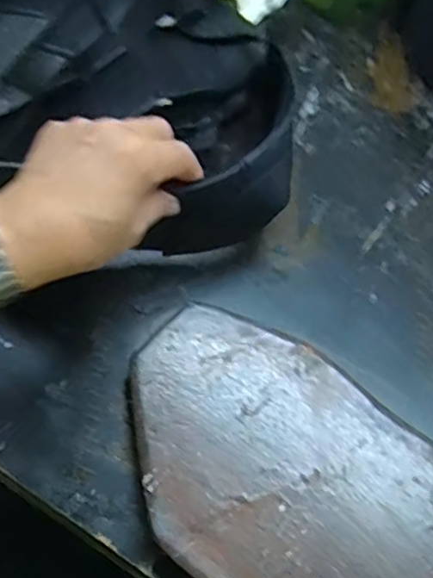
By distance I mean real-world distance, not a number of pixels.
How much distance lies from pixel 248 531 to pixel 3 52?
32.8 cm

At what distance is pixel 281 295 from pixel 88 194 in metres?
0.202

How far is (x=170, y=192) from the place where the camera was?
0.389m

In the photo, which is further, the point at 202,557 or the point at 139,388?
the point at 139,388

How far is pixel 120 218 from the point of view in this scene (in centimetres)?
32.9

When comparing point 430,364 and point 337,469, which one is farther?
point 430,364

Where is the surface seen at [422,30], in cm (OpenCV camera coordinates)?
(18.0, -22.3, 61.6)

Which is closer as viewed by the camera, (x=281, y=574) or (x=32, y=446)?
(x=281, y=574)

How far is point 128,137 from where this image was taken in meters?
0.338

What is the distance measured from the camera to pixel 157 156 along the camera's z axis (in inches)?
13.53

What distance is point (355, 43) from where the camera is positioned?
0.617 metres

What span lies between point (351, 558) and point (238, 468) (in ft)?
0.294

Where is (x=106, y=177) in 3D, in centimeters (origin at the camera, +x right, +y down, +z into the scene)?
(-6.0, -5.7, 32.3)

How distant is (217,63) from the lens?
527 mm

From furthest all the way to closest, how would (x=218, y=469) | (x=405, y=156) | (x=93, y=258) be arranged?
1. (x=405, y=156)
2. (x=218, y=469)
3. (x=93, y=258)

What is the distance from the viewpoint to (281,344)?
42.4 cm

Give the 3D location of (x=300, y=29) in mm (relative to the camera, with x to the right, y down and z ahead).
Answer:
(73, -231, 617)

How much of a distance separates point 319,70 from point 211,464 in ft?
1.255

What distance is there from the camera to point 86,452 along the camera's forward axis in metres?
0.383

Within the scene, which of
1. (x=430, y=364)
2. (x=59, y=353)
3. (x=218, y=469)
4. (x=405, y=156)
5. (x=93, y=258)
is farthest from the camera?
(x=405, y=156)

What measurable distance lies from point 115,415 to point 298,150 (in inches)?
11.07

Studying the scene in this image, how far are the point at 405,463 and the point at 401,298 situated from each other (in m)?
0.140

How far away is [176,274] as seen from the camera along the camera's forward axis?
0.459 m
